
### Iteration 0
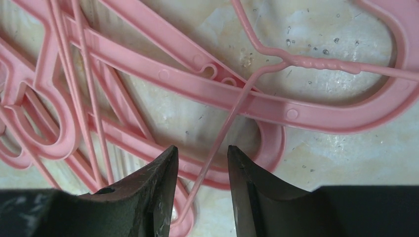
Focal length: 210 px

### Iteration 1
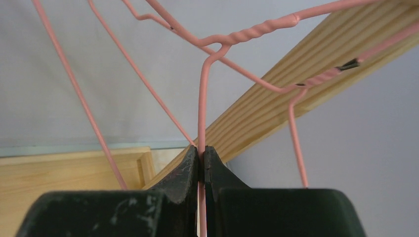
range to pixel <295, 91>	16.6 centimeters
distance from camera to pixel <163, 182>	8.4 centimeters

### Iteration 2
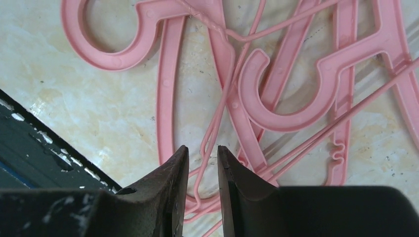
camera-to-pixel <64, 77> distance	19.8 centimeters

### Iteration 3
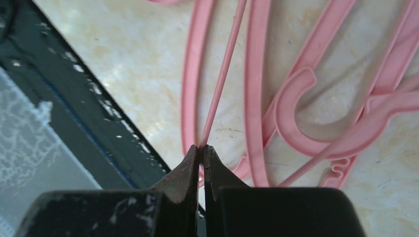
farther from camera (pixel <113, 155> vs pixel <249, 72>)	Pixel <113, 155>
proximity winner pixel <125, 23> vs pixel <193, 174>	Pixel <193, 174>
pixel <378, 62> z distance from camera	15.6 centimeters
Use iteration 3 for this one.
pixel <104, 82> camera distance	25.1 centimeters
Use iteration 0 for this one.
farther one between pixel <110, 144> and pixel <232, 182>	Pixel <110, 144>
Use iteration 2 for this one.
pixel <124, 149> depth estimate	21.8 centimeters
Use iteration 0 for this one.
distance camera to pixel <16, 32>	18.4 centimeters
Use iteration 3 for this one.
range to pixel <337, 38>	15.9 centimeters
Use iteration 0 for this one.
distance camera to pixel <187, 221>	18.7 centimeters
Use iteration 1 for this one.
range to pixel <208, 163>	10.6 centimeters
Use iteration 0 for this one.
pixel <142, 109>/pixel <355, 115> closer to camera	Pixel <355, 115>
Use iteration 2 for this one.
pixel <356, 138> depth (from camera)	20.1 centimeters
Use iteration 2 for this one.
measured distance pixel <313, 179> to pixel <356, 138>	5.7 centimeters
